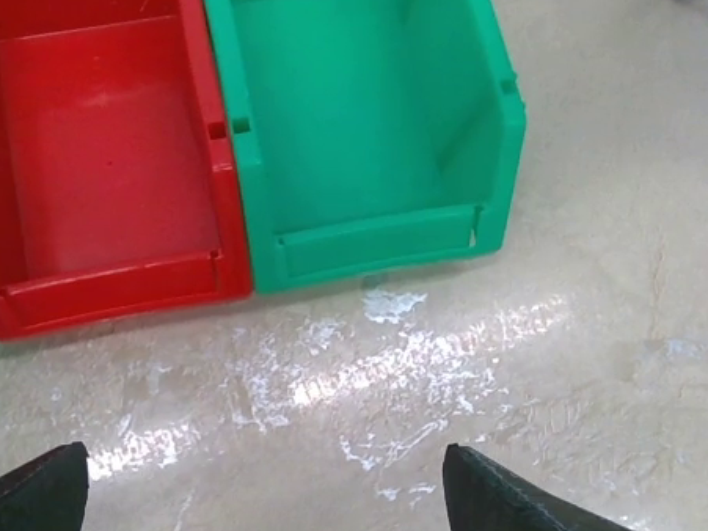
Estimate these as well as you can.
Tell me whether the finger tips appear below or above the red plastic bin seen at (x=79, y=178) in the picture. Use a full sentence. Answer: In the picture, the finger tips are below the red plastic bin seen at (x=79, y=178).
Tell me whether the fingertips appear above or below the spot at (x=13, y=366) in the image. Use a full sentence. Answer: In the image, the fingertips are below the spot at (x=13, y=366).
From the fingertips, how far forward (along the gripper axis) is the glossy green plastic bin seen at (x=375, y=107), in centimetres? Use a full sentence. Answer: Along where the gripper points, the separation between its tips and the glossy green plastic bin seen at (x=375, y=107) is 23.7 cm.
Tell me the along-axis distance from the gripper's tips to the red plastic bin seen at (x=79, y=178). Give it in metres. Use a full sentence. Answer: Moving straight along its axis, the tool tip reaches the level of the red plastic bin seen at (x=79, y=178) after 0.197 m.
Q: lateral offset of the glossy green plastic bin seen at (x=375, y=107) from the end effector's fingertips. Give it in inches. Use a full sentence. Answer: The left-right offset of the glossy green plastic bin seen at (x=375, y=107) with respect to the end effector is 2.1 in to the right.
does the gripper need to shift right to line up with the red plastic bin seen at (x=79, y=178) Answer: No.
